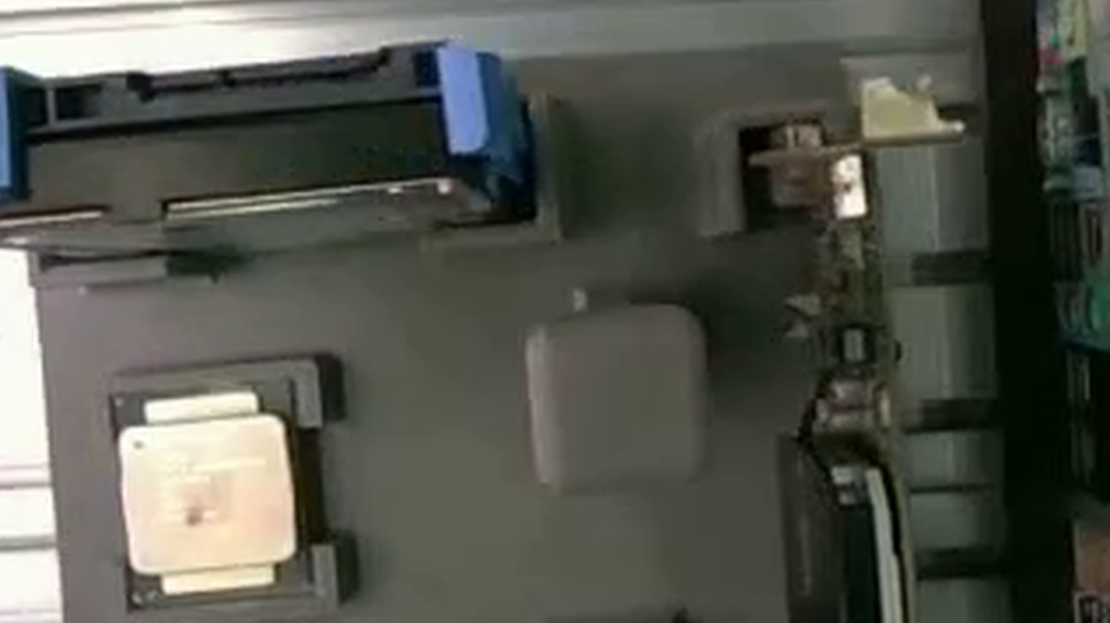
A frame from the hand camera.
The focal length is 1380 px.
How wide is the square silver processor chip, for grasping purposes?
Around 42 millimeters across.
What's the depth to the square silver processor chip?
Roughly 347 millimeters from the viewpoint.
